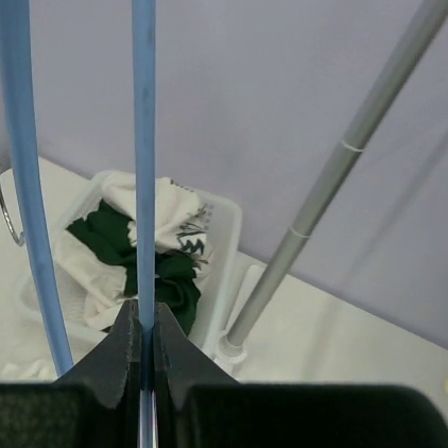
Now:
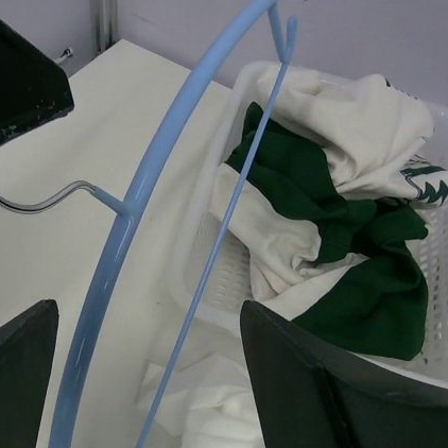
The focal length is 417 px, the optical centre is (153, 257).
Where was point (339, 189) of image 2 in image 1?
[132, 244]
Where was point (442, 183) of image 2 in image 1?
[198, 240]
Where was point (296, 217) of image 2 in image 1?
[112, 263]
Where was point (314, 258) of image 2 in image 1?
[123, 289]
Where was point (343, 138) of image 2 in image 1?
[136, 213]
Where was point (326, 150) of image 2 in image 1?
[129, 221]
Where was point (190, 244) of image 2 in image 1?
[31, 276]
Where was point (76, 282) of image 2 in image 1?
out of view
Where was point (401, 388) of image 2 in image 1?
on the gripper
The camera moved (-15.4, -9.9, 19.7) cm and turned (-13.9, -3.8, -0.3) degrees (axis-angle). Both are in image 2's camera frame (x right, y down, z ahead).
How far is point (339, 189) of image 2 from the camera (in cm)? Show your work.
In image 1: (132, 244)
Lens distortion: small
Without the rotation = (132, 244) rotated by (13.9, 3.8, 0.3) degrees = (160, 140)
Shift in x = 160 − 339 = -179 px
Pixels from centre = 160 − 153 = 7 px
Depth = (focal length × move right − pixels from centre × move ahead) / shift = (417 × (-15.4) − 7 × 19.7) / (-179) = (-6421.8 − 137.9) / (-179) = -6559.7 / (-179) = 36.6 cm
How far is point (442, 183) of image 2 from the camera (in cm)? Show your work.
In image 1: (198, 240)
Lens distortion: too large to triangulate
Estimated depth ≈ 36.8 cm
